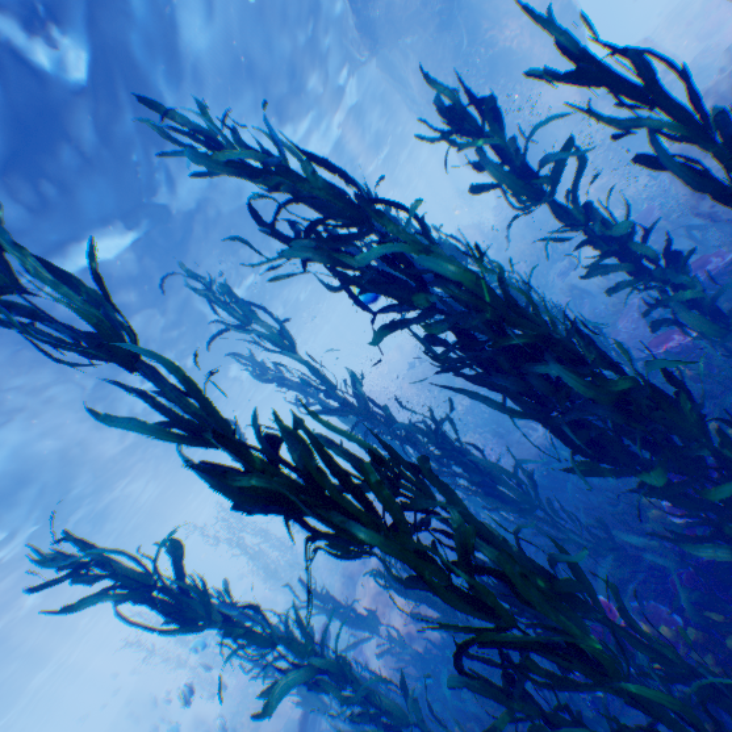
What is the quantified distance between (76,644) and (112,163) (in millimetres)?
45205

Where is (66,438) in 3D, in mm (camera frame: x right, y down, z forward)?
(-10678, 2589, 15651)

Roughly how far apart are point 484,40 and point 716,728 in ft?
73.0

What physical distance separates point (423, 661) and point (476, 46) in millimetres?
21898

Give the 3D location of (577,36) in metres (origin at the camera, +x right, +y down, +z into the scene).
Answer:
(9.80, -15.21, 18.84)

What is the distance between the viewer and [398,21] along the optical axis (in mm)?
15203

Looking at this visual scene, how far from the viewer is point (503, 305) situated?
11.3 feet

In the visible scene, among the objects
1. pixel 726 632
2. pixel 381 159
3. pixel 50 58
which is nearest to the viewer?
pixel 726 632

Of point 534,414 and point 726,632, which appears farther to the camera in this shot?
point 726,632

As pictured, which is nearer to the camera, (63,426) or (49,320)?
(49,320)

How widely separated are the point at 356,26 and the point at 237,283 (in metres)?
11.8

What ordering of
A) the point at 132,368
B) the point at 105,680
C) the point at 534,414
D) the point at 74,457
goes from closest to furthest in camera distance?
1. the point at 132,368
2. the point at 534,414
3. the point at 74,457
4. the point at 105,680

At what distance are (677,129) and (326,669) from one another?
5.86 meters

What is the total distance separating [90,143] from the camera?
9.20 meters

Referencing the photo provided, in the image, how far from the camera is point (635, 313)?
1002 centimetres

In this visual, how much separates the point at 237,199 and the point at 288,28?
5707mm

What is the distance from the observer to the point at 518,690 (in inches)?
114

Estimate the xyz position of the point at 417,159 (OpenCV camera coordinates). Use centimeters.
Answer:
(562, -2212, 4476)

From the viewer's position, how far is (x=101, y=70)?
8434 millimetres

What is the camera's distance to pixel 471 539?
2704 mm

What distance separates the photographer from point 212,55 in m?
10.7

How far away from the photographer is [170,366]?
263cm
